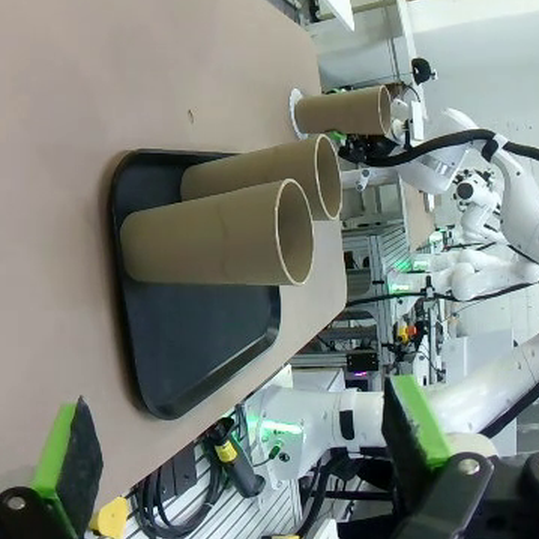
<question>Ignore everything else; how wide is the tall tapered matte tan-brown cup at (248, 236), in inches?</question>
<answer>2.8 inches</answer>
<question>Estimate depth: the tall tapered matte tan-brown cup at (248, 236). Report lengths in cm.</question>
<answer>41.0 centimetres</answer>
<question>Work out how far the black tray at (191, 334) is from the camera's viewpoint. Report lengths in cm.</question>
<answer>57.0 centimetres</answer>
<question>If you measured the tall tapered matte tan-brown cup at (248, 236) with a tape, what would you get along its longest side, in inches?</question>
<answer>6.6 inches</answer>
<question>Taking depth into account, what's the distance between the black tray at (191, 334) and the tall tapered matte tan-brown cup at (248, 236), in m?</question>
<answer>0.207 metres</answer>
